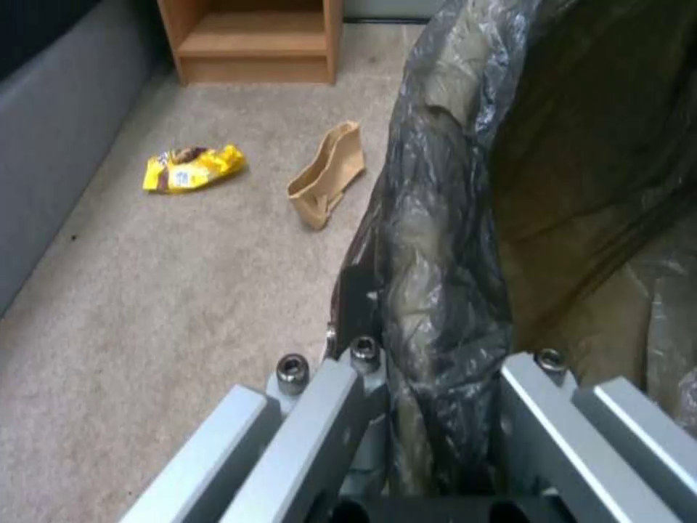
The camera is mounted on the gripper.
How long is the yellow snack wrapper please? Measure in millimeters. Number only. 189
what is distance of the yellow snack wrapper to the camera
Measure in millimeters. Number only. 664
